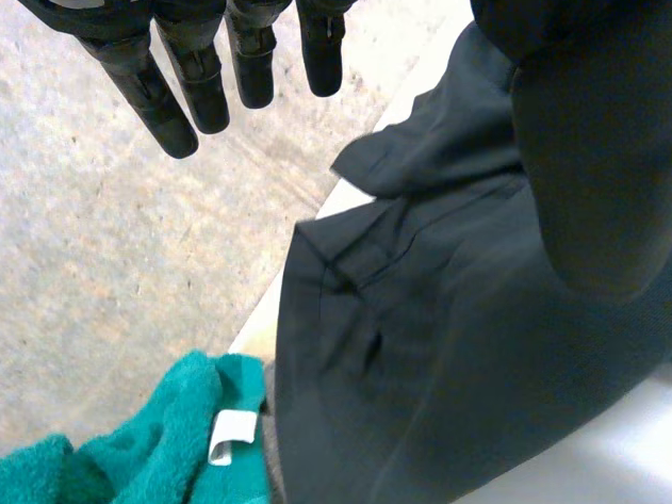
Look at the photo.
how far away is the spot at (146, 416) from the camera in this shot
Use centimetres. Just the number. 33.3
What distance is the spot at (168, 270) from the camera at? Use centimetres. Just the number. 56.5
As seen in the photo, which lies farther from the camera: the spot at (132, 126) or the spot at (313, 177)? spot at (313, 177)
